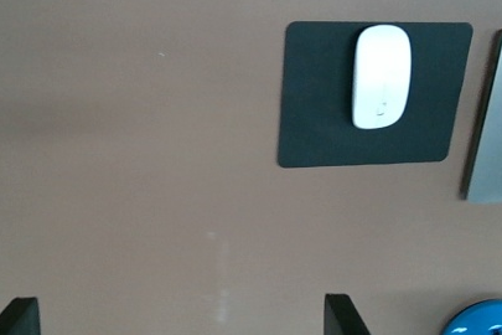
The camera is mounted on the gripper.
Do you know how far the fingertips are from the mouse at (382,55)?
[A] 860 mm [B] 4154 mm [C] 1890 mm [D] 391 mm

[D] 391 mm

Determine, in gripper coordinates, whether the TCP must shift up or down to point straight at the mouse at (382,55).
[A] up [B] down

[A] up

